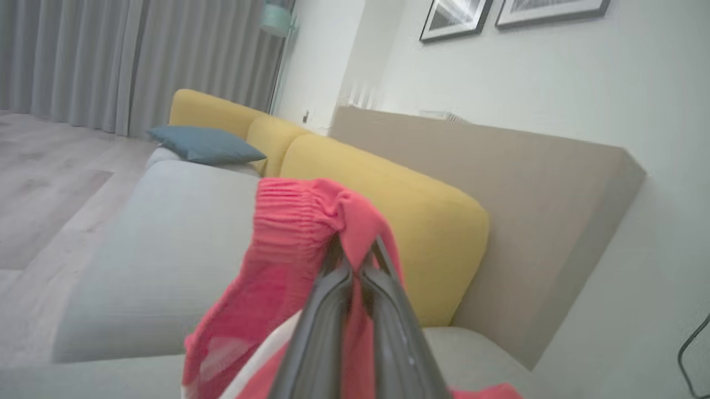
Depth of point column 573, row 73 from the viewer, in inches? Approximately 34.6 inches.
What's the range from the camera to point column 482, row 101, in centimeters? About 117.1 centimeters.
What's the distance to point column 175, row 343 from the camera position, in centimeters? 45.8 centimeters, roughly.
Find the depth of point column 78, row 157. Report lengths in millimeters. About 1834 millimeters.
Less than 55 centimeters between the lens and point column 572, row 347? No.
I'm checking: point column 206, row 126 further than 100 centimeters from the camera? Yes.
